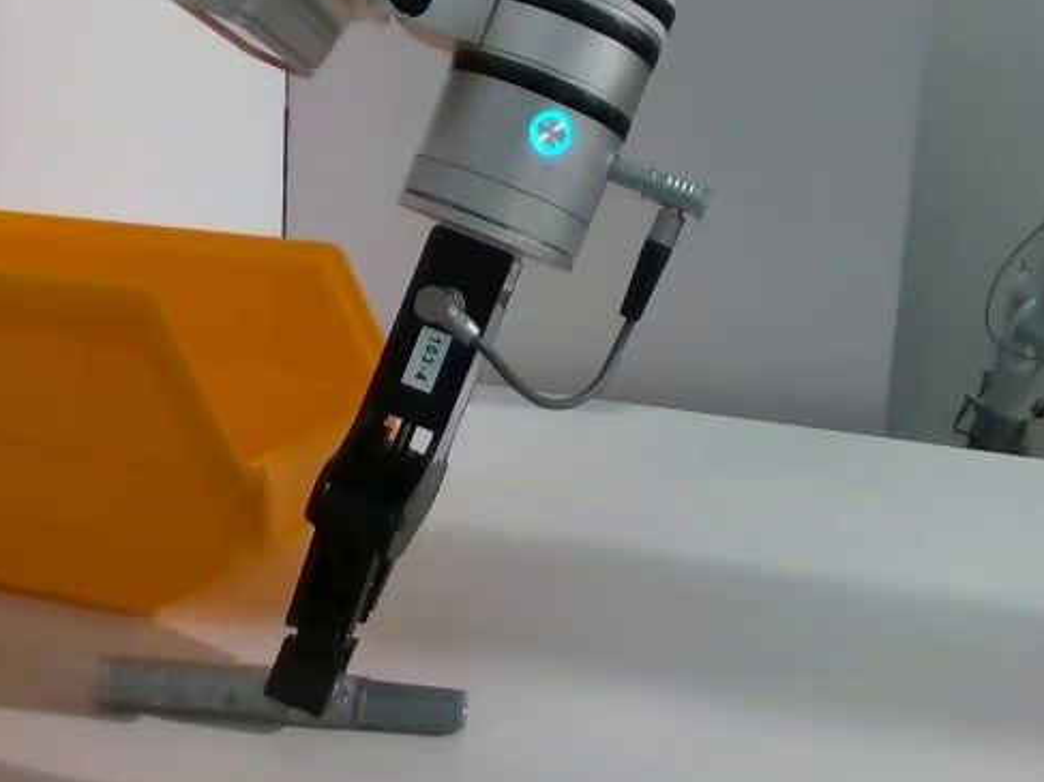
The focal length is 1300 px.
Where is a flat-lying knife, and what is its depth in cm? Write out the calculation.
Pixel: (401, 708)
Edges: (95, 684), (465, 710)
Size in pixels = √((465 - 95)² + (710 - 684)²) = 371 px
Actual size ≈ 11.3 cm
Distance = focal length · actual size / size in pixels = 1300 · 11.3 / 371 = 39.6 cm
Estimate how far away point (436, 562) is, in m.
0.526
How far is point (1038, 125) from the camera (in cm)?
216.2
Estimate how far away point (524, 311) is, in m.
0.844
